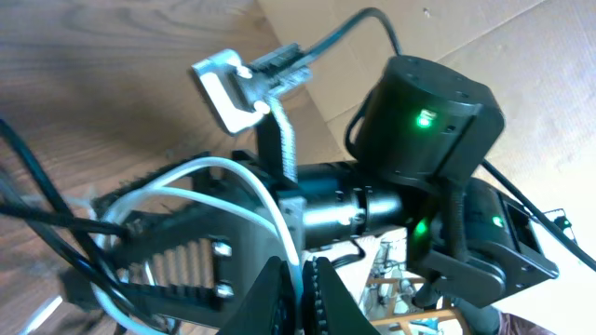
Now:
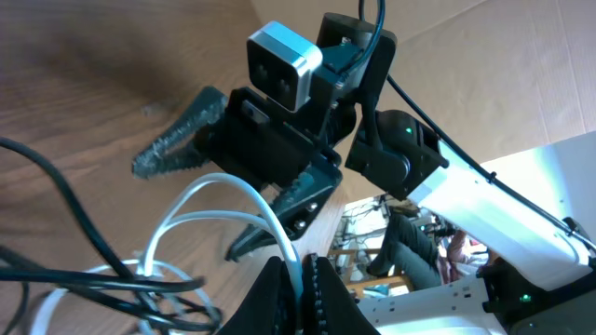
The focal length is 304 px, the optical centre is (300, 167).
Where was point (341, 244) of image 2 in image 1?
[382, 272]
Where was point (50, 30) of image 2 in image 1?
[77, 84]
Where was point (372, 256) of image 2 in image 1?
[417, 286]
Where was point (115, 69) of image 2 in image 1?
[138, 115]
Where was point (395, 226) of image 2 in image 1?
hidden
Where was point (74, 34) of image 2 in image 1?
[98, 86]
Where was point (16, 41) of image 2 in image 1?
[44, 99]
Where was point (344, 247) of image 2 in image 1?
[386, 275]
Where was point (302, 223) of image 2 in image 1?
hidden
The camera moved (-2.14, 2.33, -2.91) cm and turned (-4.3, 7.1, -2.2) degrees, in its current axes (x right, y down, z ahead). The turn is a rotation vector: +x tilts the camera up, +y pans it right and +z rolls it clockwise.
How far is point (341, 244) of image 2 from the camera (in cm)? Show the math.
In image 1: (382, 272)
Lens distortion: small
Without the rotation = (382, 272) rotated by (4.3, -7.1, 2.2) degrees = (338, 247)
Parallax in x = 338 − 341 = -3 px, too small to triangulate
Depth by eye ≈ 281.3 cm
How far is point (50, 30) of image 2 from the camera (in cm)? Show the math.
In image 1: (77, 84)
Lens distortion: small
Without the rotation = (77, 84) rotated by (4.3, -7.1, 2.2) degrees = (10, 38)
Parallax in x = 10 − 50 = -40 px
Pixels from centre = 10 − 300 = -290 px
Depth = (focal length × move right − pixels from centre × move ahead) ÷ parallax = (304 × (-2.14) − (-290) × (-2.91)) ÷ (-40) = (-650.56 − 843.9) ÷ (-40) = -1494.46 ÷ (-40) = 37.4 cm
